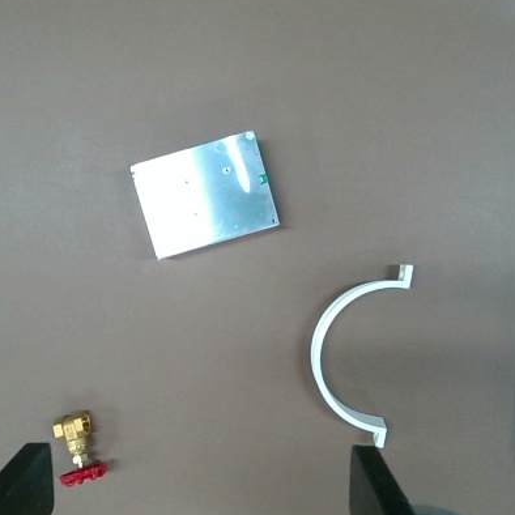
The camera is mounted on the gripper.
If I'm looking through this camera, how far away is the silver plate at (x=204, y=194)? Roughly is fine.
~51 cm
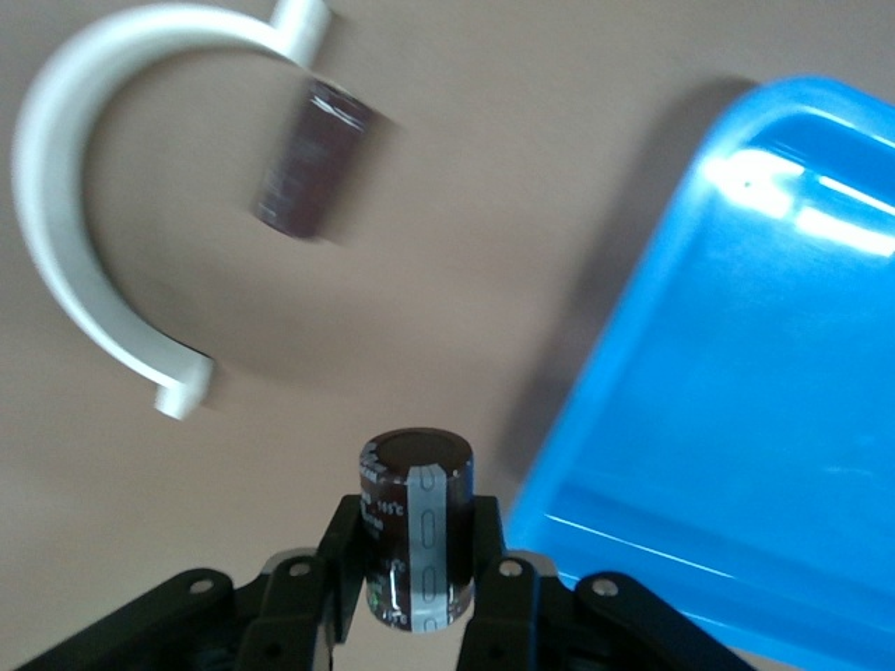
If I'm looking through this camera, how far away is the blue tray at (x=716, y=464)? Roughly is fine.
~29 cm
